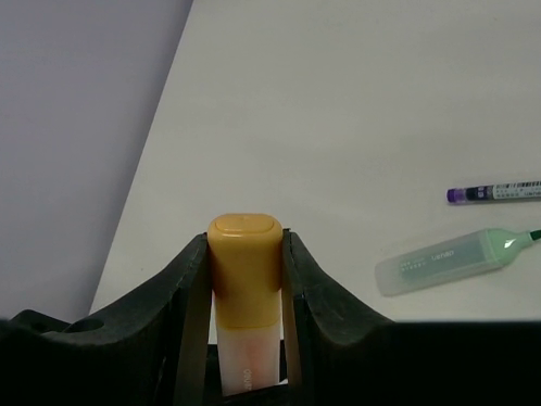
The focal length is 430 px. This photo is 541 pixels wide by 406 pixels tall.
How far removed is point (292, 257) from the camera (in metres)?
0.119

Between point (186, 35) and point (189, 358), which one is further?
point (186, 35)

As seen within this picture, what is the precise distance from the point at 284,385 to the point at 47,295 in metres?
0.522

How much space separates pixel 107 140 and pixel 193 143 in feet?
0.520

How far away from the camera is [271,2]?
0.478 meters

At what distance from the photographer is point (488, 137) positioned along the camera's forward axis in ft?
0.896

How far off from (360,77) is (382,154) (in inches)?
3.06

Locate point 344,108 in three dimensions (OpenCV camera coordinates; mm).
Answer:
(63, -81, 363)

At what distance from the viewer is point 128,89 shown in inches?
23.68

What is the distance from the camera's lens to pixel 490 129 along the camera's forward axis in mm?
273

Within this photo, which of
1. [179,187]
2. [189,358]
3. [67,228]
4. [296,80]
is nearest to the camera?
[189,358]

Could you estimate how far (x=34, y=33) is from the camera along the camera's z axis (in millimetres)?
512

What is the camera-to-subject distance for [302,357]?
6.6 centimetres

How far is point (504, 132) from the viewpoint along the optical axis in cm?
26.6

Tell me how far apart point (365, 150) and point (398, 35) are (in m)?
0.098

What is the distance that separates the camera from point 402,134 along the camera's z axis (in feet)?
1.044

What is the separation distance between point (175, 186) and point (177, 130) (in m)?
0.079

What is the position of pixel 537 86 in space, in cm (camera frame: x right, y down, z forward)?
(16.2, -7.1, 25.9)

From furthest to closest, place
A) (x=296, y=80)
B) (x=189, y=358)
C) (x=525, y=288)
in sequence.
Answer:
(x=296, y=80) → (x=525, y=288) → (x=189, y=358)

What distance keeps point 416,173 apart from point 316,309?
241mm

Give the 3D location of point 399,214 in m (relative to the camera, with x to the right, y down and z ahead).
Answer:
(0.091, 0.008, 0.304)

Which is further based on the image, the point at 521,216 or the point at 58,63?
the point at 58,63

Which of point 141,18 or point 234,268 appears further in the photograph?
point 141,18
